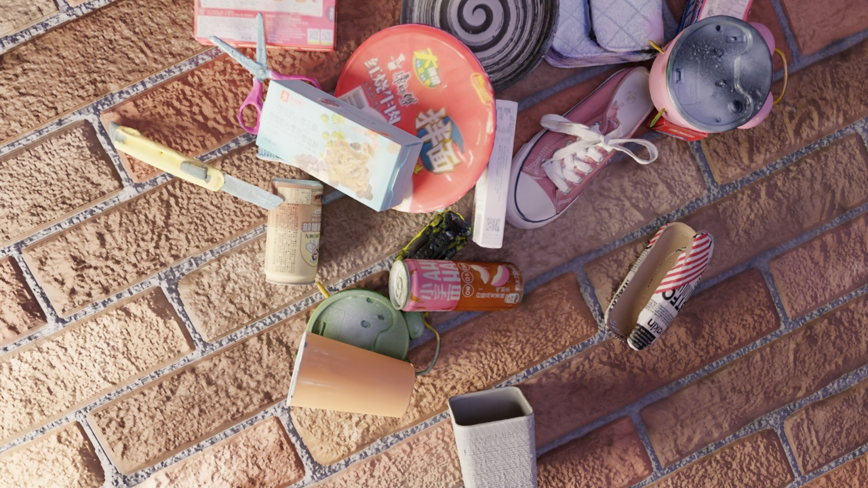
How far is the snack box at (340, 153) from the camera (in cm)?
65.2
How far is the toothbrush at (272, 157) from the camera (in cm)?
71.4
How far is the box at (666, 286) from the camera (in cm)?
75.4
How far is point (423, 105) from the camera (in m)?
0.636
